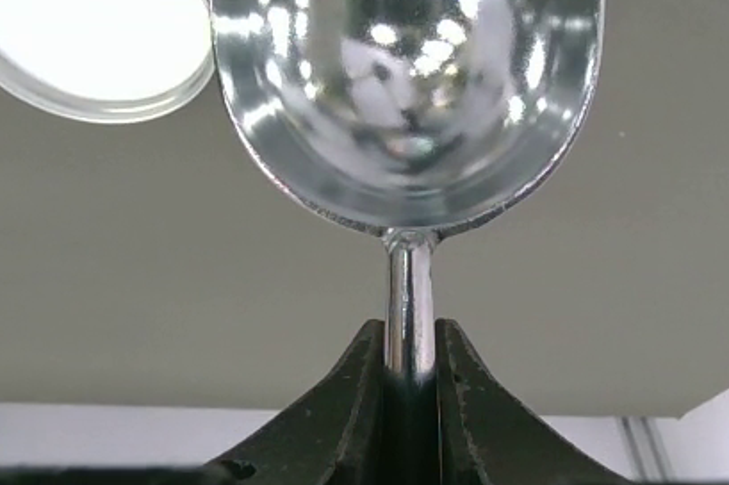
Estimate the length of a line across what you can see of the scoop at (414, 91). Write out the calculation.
Physical size ~ 5.5 cm
Edge pixels: (223, 91), (592, 91)
Size in pixels = 592 - 223 = 369 px
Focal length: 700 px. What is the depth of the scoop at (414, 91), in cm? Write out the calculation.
Depth = focal length * physical size / size in pixels = 700 * 5.5 / 369 = 10.4 cm
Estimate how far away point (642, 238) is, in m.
0.437
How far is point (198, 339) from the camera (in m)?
0.447
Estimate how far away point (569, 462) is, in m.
0.079
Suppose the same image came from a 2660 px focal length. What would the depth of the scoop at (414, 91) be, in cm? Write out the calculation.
Depth = focal length * physical size / size in pixels = 2660 * 5.5 / 369 = 39.6 cm
